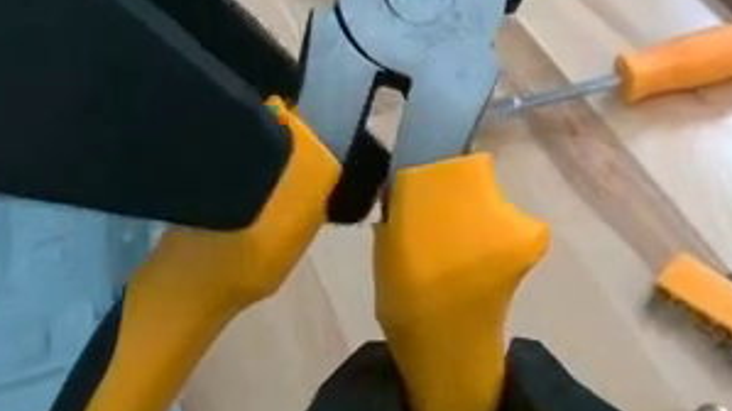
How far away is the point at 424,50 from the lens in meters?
0.10

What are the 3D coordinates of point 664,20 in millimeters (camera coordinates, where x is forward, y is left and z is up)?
(379, -143, 88)

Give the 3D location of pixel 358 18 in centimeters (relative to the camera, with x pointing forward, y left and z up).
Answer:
(9.6, 0.1, 2.2)

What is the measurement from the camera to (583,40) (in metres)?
0.38

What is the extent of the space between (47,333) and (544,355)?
23.0cm

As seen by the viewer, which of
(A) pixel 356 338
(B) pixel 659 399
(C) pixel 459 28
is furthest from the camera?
(A) pixel 356 338

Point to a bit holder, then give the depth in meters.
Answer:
(728, 309), 0.265 meters

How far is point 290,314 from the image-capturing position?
295 mm

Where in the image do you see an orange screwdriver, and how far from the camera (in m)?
(689, 57), 0.336 m

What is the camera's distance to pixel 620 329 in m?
0.28

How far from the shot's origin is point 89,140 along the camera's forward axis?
0.07 meters

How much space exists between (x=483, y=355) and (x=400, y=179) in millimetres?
22

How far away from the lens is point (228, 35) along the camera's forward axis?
0.12m

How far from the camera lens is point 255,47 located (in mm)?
116

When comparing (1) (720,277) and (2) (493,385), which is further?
(1) (720,277)

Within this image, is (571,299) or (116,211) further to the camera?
(571,299)

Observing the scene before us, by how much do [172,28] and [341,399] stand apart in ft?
0.14

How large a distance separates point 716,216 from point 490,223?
24.6cm

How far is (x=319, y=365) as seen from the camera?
280 mm
